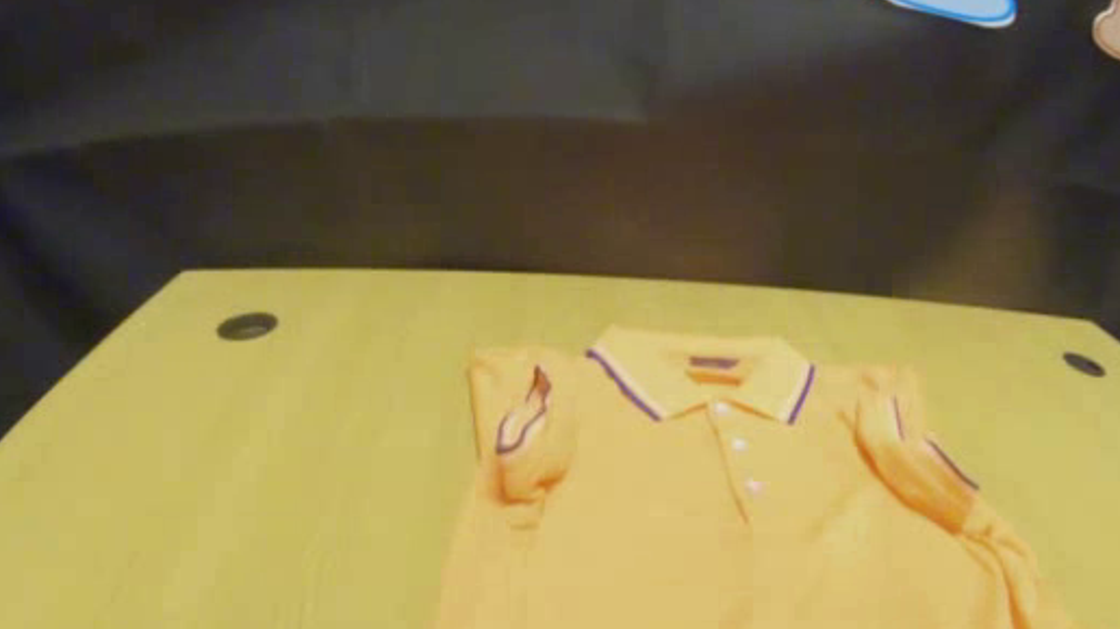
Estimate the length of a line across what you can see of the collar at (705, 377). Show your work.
Real span ≈ 16.6 cm
Opposite edges: (605, 370), (810, 386)
Span in the image = √((810 - 605)² + (386 - 370)²) = 206 px
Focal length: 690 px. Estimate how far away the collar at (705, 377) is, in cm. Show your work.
Depth = focal length · real span / span in the image = 690 · 16.6 / 206 = 55.6 cm
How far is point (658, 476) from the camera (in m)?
0.437
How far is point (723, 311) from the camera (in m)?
0.691
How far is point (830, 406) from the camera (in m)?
0.520
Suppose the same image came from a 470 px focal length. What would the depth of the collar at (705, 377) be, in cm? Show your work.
Depth = focal length · real span / span in the image = 470 · 16.6 / 206 = 37.9 cm
